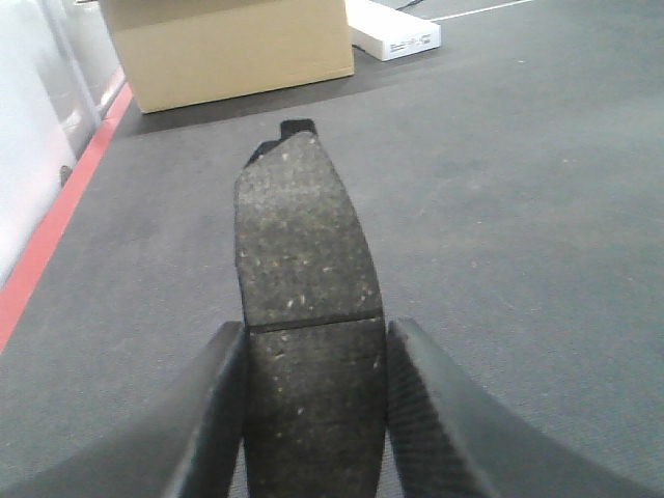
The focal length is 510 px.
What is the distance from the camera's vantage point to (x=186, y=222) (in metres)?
0.652

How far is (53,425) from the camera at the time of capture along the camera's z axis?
0.418 m

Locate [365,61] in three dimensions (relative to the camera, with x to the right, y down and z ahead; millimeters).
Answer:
(98, -356, 1111)

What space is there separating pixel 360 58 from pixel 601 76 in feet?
1.619

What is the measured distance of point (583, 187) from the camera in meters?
0.570

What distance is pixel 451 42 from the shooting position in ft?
3.718

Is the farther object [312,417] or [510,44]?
[510,44]

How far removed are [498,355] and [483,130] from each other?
1.392 ft

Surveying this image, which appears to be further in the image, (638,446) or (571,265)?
(571,265)

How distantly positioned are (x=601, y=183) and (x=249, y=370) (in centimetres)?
56.9

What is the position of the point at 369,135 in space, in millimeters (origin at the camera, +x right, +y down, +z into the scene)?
(76, -140, 786)

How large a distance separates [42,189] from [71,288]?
289 millimetres

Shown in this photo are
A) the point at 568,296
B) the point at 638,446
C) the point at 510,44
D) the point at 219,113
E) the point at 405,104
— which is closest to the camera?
the point at 638,446

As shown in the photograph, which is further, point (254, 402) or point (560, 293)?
point (560, 293)

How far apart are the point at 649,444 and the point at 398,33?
0.945m

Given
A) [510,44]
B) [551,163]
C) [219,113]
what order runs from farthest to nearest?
[510,44] → [219,113] → [551,163]

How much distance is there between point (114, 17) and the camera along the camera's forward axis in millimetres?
941

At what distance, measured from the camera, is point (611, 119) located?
69.8cm

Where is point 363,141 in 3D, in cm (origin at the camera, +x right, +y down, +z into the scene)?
(6.5, -12.7, 77.1)

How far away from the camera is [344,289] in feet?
0.389

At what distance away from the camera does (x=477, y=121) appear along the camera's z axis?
30.07 inches

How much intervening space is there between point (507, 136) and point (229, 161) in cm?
40.7

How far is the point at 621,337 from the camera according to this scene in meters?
0.391
